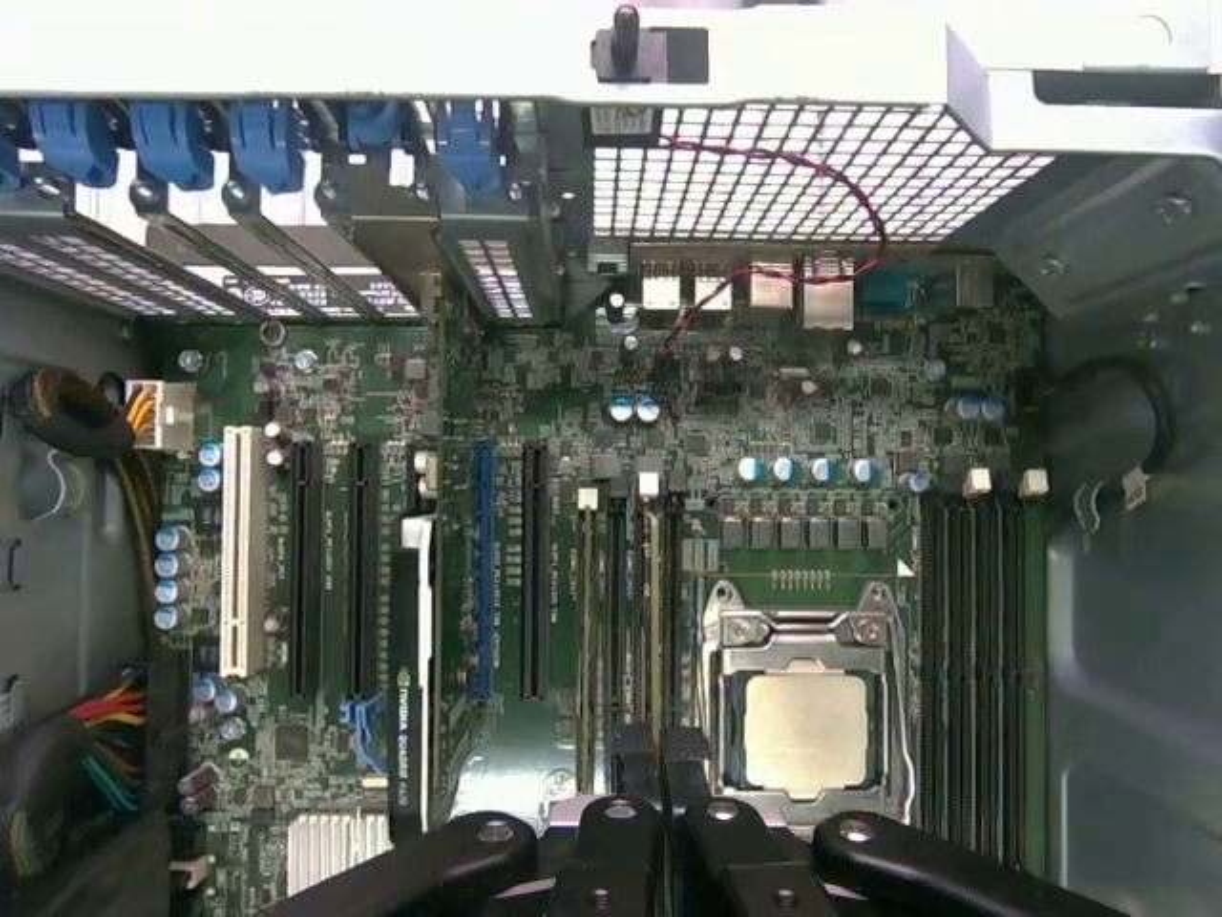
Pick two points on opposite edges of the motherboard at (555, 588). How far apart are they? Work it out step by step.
Actual size ≈ 31.6 cm
Endpoints: (158, 616), (1042, 554)
Size in pixels = √((1042 - 158)² + (616 - 554)²) = 886 px
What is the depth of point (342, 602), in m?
0.27
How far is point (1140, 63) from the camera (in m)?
0.14
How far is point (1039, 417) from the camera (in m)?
0.28
